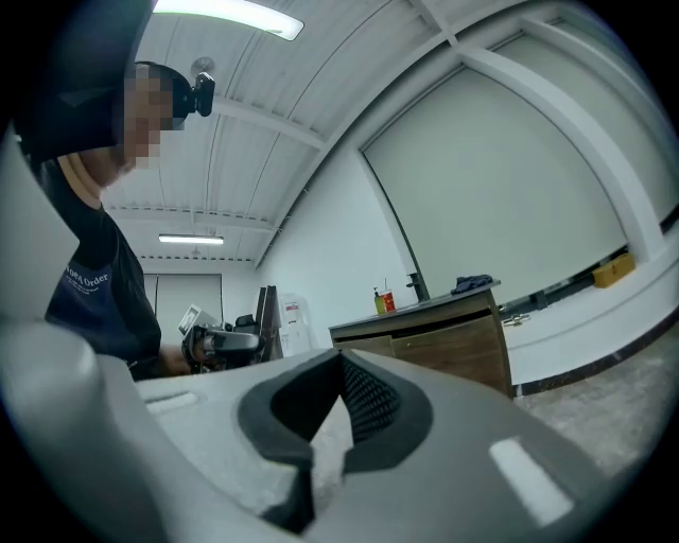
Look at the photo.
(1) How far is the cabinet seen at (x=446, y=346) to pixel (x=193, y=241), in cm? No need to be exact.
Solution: About 335 cm apart.
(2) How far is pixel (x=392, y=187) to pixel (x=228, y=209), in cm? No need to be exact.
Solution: About 267 cm apart.
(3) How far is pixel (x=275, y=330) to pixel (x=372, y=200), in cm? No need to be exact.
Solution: About 285 cm apart.
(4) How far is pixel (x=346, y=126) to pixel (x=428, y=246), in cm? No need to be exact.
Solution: About 163 cm apart.
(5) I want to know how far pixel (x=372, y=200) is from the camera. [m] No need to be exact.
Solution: It's 1.39 m away.
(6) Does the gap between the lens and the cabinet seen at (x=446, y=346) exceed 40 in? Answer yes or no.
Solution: no
